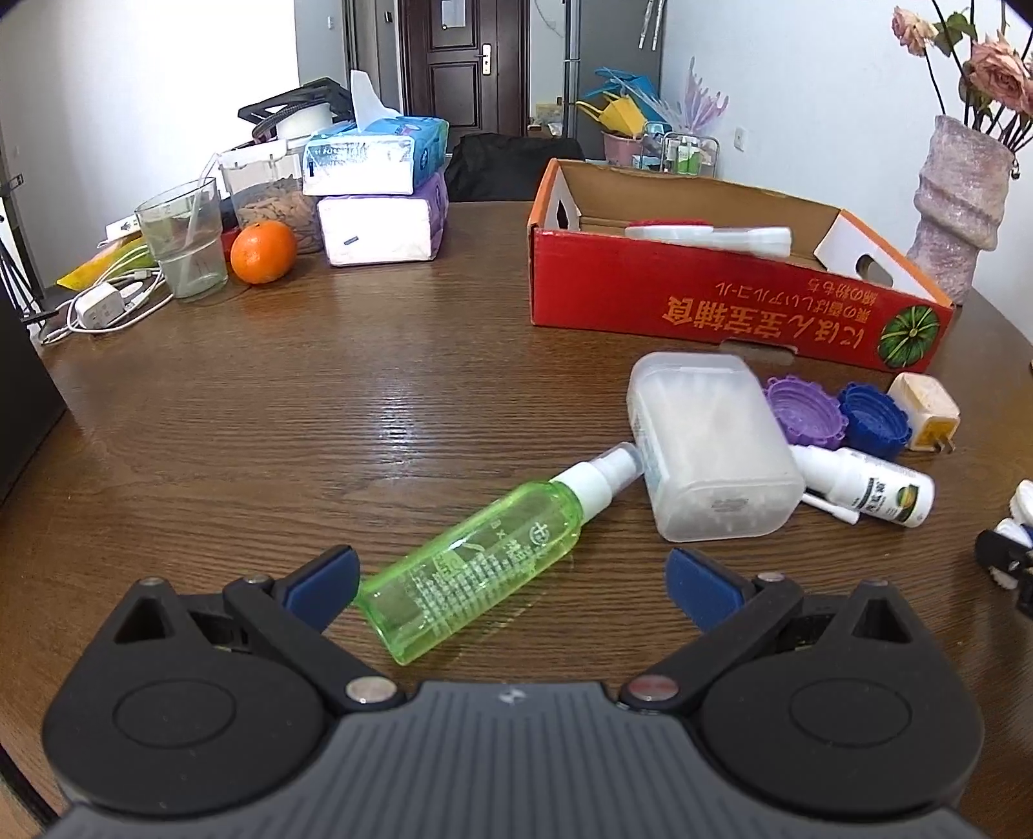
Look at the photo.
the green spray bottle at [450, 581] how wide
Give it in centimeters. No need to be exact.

3 cm.

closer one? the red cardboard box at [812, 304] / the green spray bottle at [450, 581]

The green spray bottle.

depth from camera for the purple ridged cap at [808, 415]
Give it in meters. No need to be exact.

0.23 m.

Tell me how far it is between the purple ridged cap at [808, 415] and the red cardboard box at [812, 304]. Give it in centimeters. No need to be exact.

9 cm.

